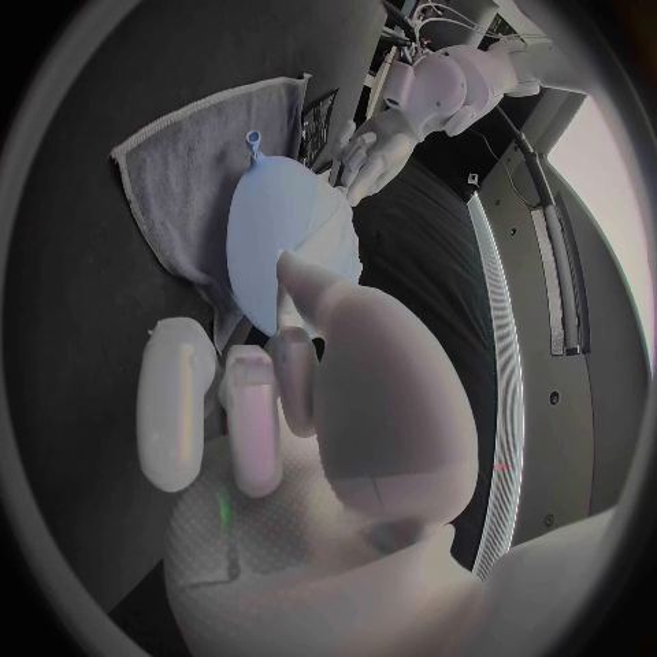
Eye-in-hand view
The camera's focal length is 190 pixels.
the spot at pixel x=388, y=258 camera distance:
112.4 cm
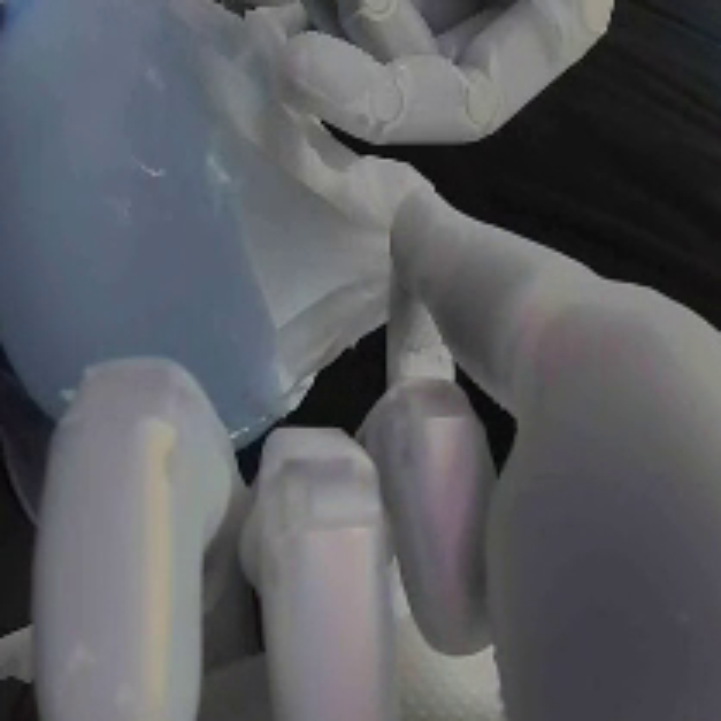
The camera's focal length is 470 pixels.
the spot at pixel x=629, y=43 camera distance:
131.1 cm
